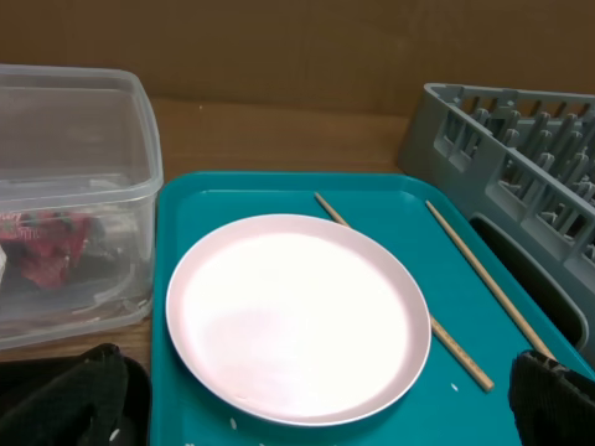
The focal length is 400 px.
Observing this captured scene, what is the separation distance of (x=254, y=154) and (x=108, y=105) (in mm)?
175

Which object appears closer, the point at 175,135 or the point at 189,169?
the point at 189,169

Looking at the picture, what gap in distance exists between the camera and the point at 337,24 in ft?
1.795

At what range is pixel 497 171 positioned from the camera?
37.6 cm

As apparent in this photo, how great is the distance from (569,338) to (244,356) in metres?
0.259

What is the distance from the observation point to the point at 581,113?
59.1cm

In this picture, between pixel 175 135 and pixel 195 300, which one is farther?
pixel 175 135

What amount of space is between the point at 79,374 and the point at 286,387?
0.187m

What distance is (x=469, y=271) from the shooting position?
1.204ft

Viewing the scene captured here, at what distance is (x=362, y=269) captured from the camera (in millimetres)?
334

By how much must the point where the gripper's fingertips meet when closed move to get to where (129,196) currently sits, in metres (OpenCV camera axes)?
(-0.094, -0.048, 0.124)

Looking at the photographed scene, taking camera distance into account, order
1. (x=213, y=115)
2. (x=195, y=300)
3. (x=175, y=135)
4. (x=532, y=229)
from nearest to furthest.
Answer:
(x=195, y=300) < (x=532, y=229) < (x=175, y=135) < (x=213, y=115)

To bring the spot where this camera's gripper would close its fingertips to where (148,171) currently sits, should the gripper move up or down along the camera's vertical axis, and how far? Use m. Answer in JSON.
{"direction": "up", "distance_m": 0.065}

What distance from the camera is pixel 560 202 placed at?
32.0 cm

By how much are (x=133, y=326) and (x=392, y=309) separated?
18.5cm

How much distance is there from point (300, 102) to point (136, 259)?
41.9cm

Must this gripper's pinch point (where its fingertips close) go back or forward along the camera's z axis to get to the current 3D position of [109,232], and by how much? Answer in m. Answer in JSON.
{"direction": "forward", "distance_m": 0.137}

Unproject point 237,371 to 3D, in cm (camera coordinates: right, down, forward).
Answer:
(-3.7, 9.2, 25.2)

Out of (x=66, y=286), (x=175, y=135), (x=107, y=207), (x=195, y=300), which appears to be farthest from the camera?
(x=175, y=135)

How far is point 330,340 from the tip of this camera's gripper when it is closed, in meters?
0.193

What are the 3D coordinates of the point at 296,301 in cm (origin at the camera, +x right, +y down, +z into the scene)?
(0.0, 5.9, 30.4)

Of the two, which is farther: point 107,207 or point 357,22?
point 357,22

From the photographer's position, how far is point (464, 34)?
589mm

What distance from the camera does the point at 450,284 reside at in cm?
35.0

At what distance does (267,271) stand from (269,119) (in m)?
0.301

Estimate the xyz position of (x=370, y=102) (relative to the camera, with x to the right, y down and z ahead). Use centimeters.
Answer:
(11.5, -19.0, 62.9)

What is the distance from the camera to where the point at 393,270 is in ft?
1.063
